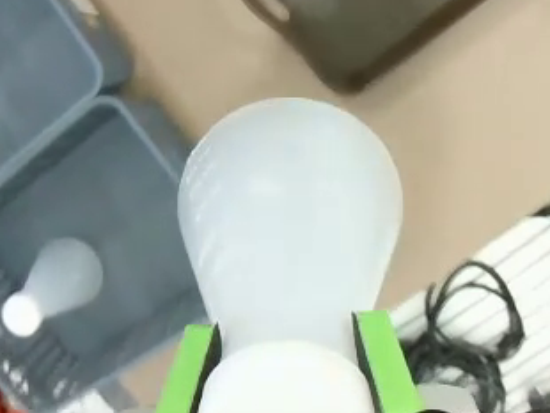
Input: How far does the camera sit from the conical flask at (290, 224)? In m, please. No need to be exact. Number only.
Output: 0.17
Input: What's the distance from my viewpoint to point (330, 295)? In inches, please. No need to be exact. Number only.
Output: 6
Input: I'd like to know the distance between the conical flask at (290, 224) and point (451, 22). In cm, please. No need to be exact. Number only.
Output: 48
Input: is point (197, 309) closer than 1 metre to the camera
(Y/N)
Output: Y
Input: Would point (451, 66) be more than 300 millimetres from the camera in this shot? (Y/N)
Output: Y
